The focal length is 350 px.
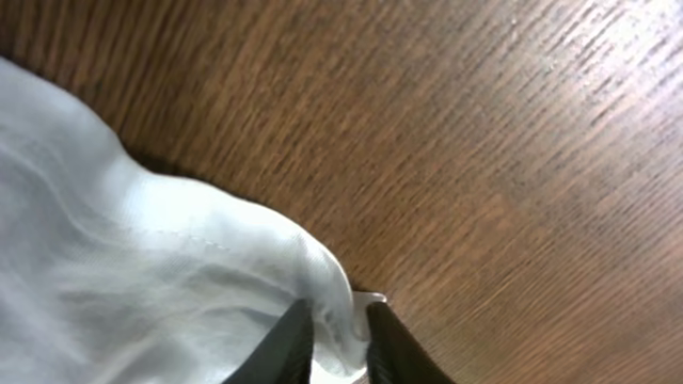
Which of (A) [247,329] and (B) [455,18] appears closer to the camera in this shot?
(B) [455,18]

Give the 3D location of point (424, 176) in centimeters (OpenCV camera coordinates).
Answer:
(2.0, -0.3, 7.9)

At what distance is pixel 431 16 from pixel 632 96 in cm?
4.6

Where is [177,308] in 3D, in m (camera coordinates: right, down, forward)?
(-0.043, 0.032, 0.093)

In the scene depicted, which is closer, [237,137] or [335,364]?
[237,137]

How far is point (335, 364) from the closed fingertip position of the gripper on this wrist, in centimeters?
1.7

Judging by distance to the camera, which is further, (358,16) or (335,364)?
(335,364)

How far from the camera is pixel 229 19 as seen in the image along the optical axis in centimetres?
6.3

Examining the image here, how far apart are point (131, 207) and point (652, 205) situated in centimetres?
12.2

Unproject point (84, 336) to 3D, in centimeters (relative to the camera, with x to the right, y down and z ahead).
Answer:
(-7.0, 4.1, 9.5)

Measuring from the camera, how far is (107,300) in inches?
3.53

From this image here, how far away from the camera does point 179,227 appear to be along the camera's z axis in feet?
0.262

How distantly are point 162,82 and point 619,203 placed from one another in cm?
10.7

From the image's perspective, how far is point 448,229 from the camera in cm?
8.6

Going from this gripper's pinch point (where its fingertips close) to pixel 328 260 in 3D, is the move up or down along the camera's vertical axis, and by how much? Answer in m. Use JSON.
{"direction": "up", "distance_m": 0.017}

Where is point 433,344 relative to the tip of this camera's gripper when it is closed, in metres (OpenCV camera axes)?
(0.029, 0.012, 0.011)

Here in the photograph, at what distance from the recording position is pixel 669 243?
88 mm

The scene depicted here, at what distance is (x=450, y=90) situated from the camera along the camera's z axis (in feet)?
0.229

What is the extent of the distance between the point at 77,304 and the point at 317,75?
0.281 feet

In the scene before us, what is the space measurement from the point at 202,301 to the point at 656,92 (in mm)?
115

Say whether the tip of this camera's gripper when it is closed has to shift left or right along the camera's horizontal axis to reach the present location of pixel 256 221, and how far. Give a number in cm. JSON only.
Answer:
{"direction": "left", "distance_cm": 1.9}

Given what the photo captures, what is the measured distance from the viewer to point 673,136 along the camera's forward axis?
75 mm

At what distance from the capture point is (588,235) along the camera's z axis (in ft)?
0.285

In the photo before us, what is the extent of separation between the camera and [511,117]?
0.072 meters

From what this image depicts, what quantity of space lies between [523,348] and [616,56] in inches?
3.37
